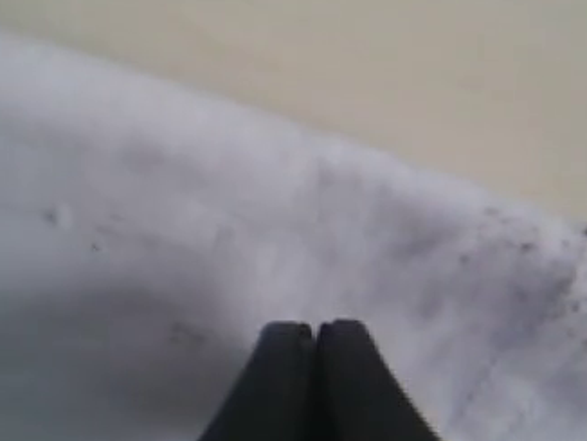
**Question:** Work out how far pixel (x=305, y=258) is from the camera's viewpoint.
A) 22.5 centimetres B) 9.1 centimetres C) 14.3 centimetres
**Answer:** C)

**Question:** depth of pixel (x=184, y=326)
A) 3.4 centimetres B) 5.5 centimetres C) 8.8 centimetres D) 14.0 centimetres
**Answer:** D)

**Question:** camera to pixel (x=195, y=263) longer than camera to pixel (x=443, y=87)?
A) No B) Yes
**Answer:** A)

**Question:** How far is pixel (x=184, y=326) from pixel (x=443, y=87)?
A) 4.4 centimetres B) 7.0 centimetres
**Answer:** B)

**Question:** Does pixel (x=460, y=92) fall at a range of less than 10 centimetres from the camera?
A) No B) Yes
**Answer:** A)

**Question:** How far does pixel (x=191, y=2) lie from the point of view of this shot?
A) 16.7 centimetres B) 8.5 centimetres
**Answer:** A)

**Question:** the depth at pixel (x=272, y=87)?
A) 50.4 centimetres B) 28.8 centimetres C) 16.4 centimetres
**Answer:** C)

